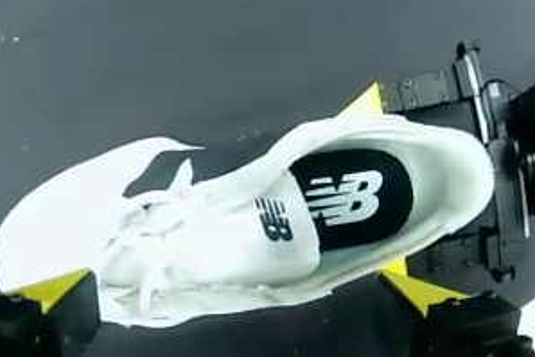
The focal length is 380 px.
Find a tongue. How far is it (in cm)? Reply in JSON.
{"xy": [264, 241], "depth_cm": 16.4}
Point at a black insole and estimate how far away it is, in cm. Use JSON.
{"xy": [356, 189], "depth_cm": 21.3}
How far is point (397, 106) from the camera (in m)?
0.21
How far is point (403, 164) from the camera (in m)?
0.21
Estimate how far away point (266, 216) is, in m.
0.17
